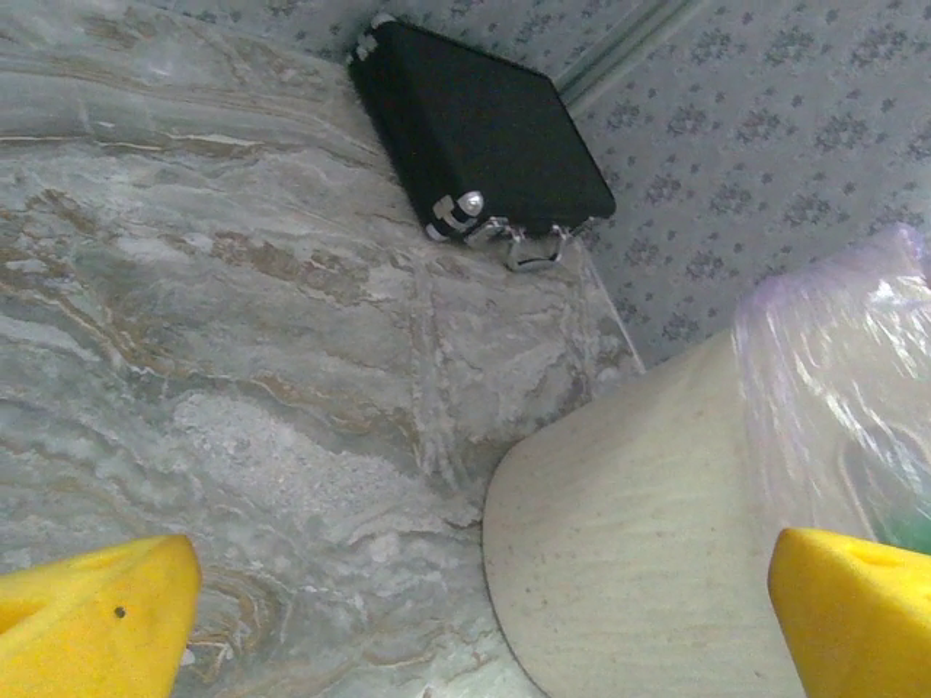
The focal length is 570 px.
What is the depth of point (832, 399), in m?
0.233
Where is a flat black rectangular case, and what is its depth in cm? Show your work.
Location: (480, 133)
Edge pixels: (419, 26), (544, 261)
Size in the image = √((544 − 419)² + (261 − 26)²) = 266 px
True size ≈ 26.5 cm
Depth = focal length × true size / size in the image = 570 × 26.5 / 266 = 56.8 cm
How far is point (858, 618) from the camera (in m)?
0.073
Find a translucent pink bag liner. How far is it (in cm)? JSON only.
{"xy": [828, 348], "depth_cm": 24.0}
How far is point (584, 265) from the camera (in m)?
0.716
